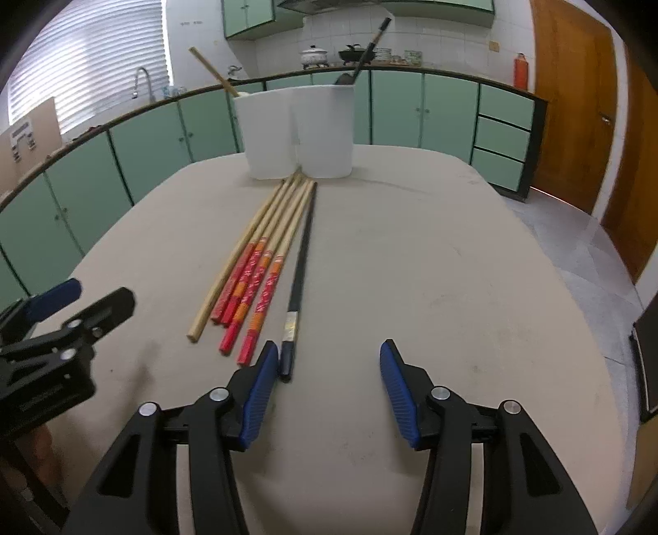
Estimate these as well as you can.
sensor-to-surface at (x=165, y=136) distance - 1122 mm
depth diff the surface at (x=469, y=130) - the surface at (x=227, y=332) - 1106 mm
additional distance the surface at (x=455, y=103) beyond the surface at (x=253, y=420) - 1099 mm
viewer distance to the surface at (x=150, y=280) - 186 mm
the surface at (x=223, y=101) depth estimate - 1399 mm
